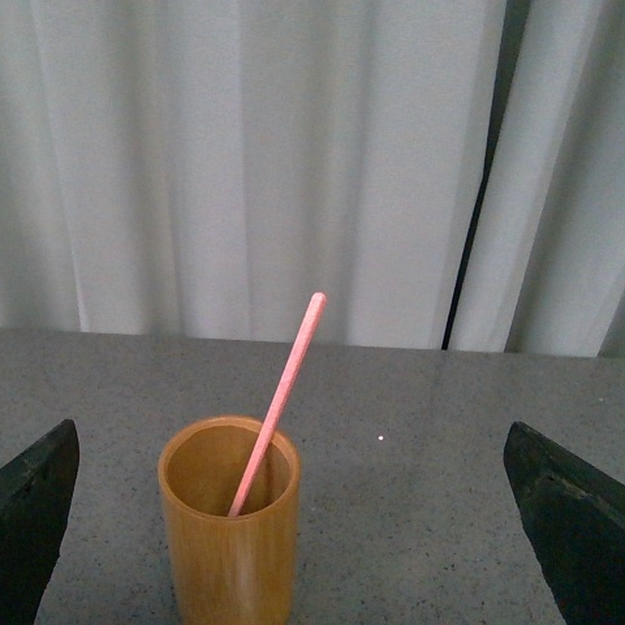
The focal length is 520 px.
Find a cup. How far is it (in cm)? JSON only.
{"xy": [233, 565], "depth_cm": 27.7}
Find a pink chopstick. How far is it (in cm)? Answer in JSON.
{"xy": [318, 302], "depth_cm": 29.0}
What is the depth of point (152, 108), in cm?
54.6
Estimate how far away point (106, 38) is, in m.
0.491
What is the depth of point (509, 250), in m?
0.560
